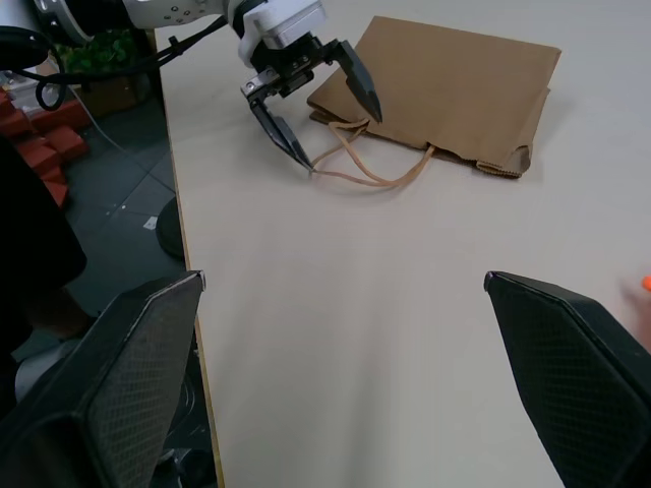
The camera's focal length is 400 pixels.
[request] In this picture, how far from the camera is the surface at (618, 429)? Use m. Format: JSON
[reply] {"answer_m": 0.058}
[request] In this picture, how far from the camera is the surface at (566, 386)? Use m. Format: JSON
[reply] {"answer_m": 0.069}
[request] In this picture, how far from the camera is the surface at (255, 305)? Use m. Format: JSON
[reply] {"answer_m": 0.275}
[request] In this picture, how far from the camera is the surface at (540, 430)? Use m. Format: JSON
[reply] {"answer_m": 0.078}
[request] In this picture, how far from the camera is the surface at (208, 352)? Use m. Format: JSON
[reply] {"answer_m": 0.255}
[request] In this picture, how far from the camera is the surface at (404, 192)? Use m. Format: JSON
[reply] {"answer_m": 0.334}
